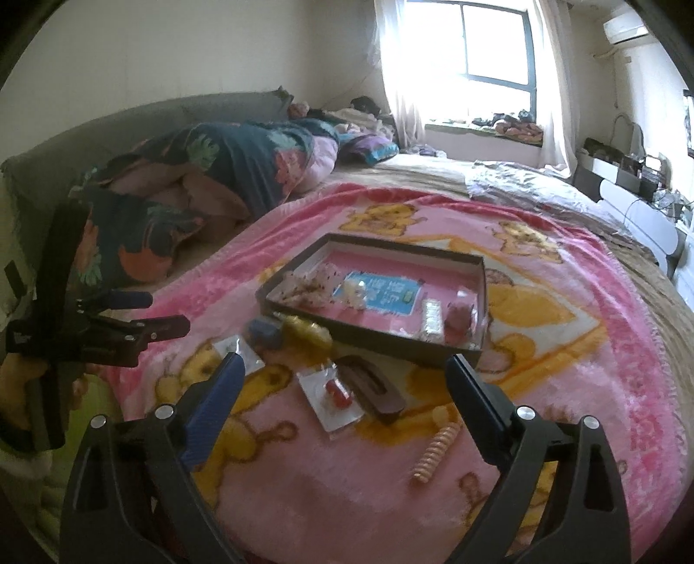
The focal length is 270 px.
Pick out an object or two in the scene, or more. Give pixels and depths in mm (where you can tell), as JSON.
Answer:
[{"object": "peach spiral tie", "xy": [435, 451]}, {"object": "brown hair clip", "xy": [371, 388], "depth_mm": 247}, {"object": "shallow dark box", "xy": [381, 340], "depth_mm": 294}]

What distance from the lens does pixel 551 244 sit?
51.8cm

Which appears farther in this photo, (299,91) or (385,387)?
(299,91)

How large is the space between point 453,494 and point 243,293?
416 mm

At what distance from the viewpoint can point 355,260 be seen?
49.9 cm

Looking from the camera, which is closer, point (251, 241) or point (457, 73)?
point (251, 241)

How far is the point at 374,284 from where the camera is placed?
0.422 meters

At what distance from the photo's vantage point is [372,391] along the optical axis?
0.795 feet

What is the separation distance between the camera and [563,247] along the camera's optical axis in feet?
1.638

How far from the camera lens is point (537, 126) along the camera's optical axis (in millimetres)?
1833

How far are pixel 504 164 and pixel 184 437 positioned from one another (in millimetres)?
1936

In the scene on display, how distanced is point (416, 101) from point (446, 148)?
1.971 ft

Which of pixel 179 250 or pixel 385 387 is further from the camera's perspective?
pixel 179 250

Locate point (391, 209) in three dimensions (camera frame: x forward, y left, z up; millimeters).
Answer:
(708, -129, 209)

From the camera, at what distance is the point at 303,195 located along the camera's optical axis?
90.1 cm

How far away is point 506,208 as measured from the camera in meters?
0.666

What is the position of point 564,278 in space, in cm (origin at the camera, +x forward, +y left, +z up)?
(39.8, -43.7, 1.3)

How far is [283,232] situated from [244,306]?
0.914 ft
